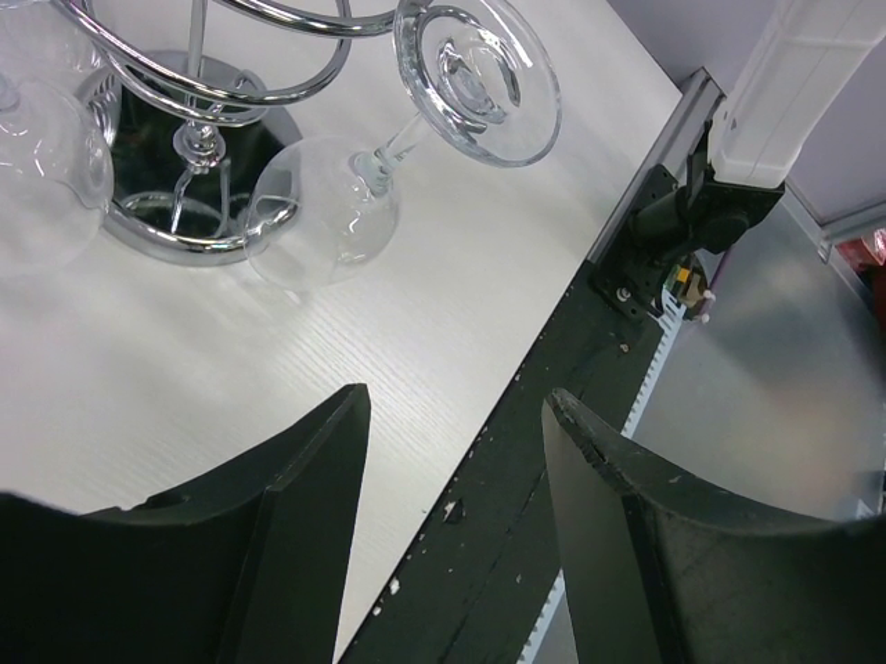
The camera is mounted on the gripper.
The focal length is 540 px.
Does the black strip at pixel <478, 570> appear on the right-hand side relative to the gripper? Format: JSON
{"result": true}
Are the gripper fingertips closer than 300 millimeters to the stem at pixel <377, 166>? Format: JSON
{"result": true}
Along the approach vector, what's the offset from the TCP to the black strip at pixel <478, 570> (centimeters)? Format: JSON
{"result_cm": 4}
